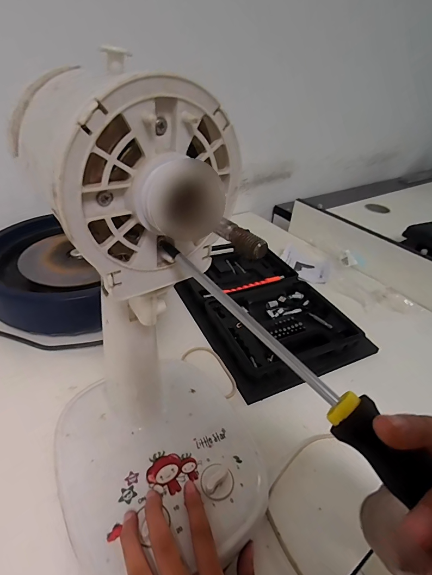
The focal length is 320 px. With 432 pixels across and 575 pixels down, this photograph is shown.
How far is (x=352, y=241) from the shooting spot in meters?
0.70

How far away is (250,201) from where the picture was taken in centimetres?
92.6

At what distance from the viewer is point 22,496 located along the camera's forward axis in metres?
0.32

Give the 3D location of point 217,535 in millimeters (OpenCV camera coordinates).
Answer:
(1, 209, 267)

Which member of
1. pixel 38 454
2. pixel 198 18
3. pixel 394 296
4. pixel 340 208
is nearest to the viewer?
pixel 38 454

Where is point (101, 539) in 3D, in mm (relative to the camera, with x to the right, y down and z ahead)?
(-93, 206, 258)

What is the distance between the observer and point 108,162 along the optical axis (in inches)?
5.49

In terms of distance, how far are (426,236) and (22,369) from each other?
2.713ft

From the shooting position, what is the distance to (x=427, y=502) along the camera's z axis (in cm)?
11.2

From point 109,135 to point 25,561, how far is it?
359 millimetres

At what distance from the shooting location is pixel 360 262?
2.314 ft

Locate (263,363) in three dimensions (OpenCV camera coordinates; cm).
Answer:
(6.6, 10.7, 44.4)

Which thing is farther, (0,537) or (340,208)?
(340,208)

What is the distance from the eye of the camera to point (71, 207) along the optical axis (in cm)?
13.8

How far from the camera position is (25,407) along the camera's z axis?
39.9cm

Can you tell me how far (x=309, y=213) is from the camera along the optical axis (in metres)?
0.78

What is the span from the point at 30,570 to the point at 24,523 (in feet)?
0.13

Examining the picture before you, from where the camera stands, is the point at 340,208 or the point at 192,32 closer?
the point at 192,32

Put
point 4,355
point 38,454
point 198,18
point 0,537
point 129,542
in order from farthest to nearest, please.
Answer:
point 198,18 > point 4,355 > point 38,454 > point 0,537 > point 129,542

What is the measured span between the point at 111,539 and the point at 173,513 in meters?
0.05

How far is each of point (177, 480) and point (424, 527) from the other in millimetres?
238

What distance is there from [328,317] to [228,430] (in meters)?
0.29
